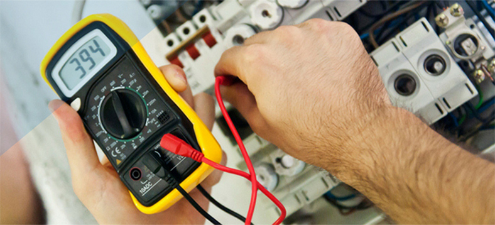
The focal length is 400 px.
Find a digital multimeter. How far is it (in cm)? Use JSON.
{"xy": [127, 108], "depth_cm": 26.2}
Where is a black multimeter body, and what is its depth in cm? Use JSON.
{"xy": [149, 126], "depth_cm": 26.2}
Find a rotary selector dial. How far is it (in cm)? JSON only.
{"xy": [123, 114], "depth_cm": 25.5}
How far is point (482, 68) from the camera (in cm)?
34.3
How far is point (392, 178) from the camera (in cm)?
23.7
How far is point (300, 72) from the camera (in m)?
0.260
